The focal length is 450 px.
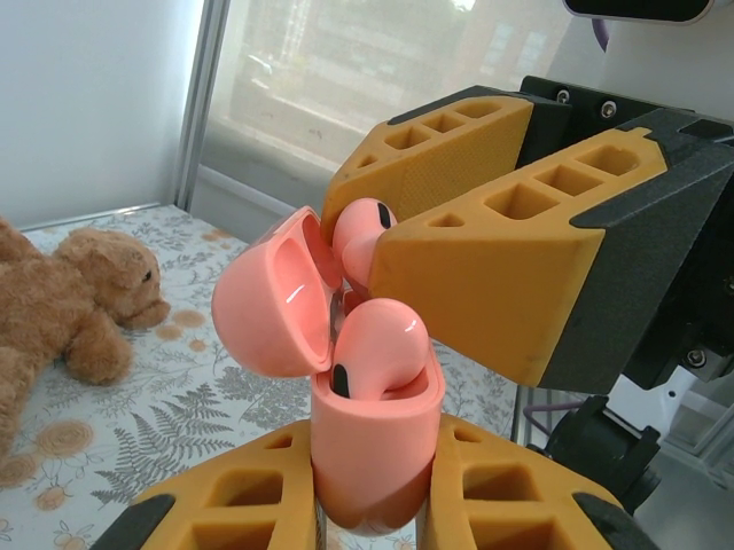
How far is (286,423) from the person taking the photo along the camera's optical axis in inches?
18.66

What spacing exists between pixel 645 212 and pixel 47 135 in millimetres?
802

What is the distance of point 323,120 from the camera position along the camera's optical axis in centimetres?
83.3

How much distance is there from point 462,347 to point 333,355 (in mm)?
29

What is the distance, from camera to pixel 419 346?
0.070m

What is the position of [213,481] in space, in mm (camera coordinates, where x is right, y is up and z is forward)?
(-22, -31, 67)

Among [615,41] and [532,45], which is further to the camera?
[532,45]

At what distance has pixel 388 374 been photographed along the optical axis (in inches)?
2.73

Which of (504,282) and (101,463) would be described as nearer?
(504,282)

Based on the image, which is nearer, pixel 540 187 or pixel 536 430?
pixel 540 187

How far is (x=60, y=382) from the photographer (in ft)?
1.393

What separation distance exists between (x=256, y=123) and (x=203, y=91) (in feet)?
0.362

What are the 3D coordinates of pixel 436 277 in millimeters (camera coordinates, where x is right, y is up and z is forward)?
(14, 0, 83)

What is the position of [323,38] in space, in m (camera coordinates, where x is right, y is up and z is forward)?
(-0.067, 0.416, 0.787)

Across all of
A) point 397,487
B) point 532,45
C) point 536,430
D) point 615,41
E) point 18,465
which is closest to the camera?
point 397,487

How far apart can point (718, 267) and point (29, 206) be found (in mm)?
835

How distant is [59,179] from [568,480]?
837 mm

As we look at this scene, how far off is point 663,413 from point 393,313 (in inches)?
16.45

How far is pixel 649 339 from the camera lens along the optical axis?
0.119m

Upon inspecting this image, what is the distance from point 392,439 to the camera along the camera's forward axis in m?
0.064

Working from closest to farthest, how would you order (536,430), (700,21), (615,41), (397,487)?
(397,487), (700,21), (615,41), (536,430)

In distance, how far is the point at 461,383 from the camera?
0.650 m

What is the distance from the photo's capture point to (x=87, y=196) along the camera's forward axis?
0.766 m
